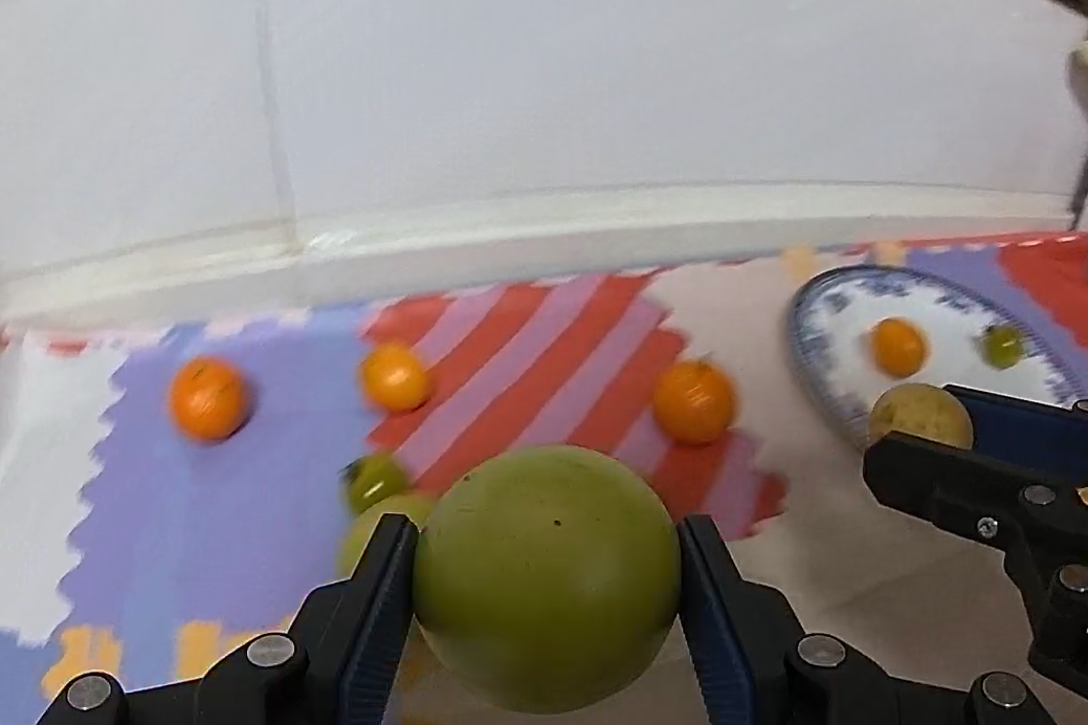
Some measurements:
Width across the large green fruit at <549, 573>, please. Use meters. Round it. Leave out the unit. Answer: 0.04
How far away from the viewer does the large green fruit at <549, 573> sit (meters)? Round it. Leave out the unit. Answer: 0.09
